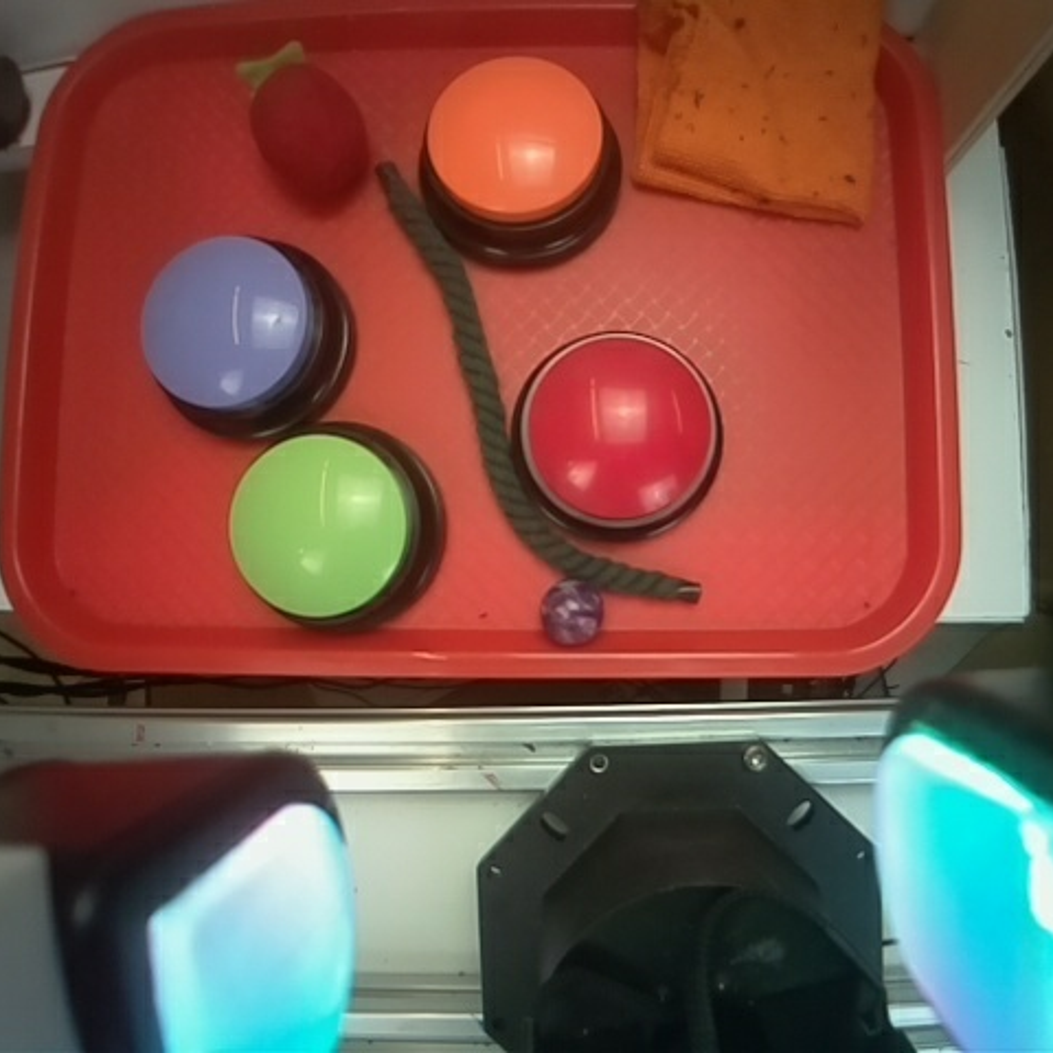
Q1. How far away does the tray located at 830,398 sit from the point where this was shot, in cm?
A1. 31.0

Q2. Let's figure out how wide the red button located at 617,428 is. Report lengths in cm.
A2. 8.0

Q3. If I drew a straight line from the red button located at 617,428 to the tray located at 830,398, how long would it be, in cm?
A3. 9.9

